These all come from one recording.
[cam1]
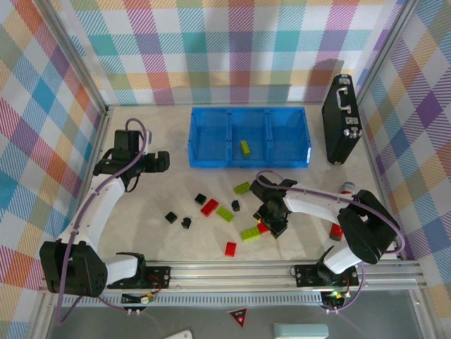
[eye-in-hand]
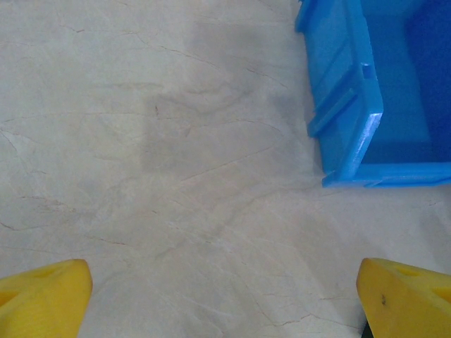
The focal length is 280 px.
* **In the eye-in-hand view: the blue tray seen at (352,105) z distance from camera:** 0.210 m
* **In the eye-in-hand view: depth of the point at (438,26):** 0.296 m
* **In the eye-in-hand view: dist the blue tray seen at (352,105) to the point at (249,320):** 0.203 m
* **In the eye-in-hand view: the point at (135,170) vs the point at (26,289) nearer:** the point at (26,289)
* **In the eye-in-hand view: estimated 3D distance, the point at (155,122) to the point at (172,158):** 0.045 m
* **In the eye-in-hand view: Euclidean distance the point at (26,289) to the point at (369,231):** 0.288 m
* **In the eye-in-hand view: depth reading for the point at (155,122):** 0.292 m
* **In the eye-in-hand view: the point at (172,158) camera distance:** 0.283 m
